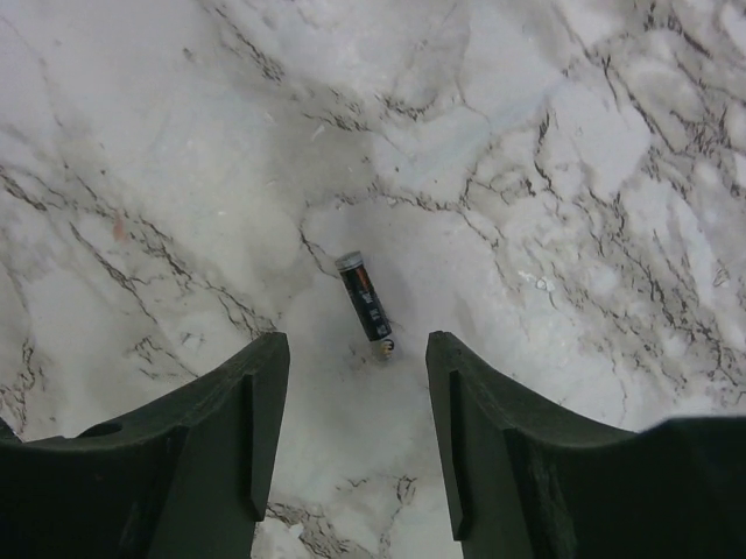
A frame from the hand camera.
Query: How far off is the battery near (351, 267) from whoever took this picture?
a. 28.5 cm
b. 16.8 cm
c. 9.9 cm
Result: b.
